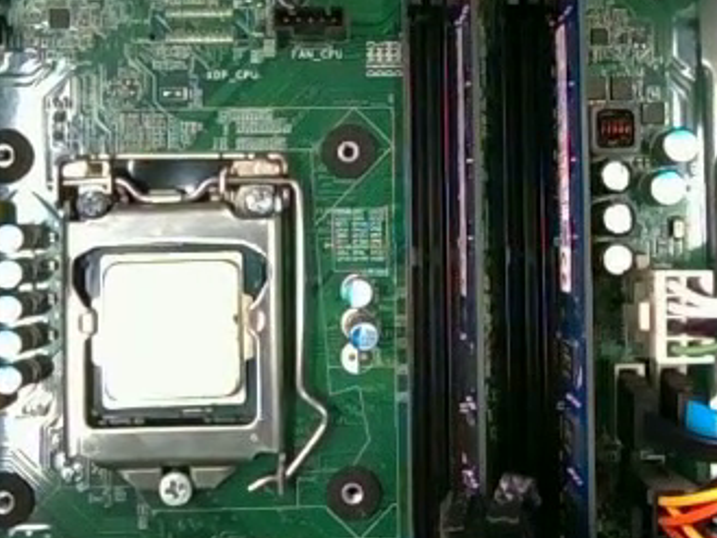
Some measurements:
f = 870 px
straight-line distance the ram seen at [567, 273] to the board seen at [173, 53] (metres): 0.098
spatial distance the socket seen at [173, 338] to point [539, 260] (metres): 0.080
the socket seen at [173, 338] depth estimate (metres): 0.188
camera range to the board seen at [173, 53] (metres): 0.192
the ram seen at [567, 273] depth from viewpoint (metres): 0.173
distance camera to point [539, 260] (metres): 0.184
